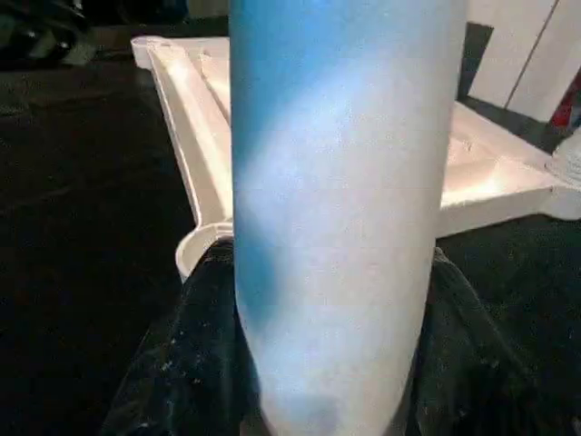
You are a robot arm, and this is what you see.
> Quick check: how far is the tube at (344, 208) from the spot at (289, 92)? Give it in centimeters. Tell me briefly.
About 2.2 centimetres.
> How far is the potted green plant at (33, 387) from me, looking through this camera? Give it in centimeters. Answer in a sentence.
I can't spot any potted green plant.
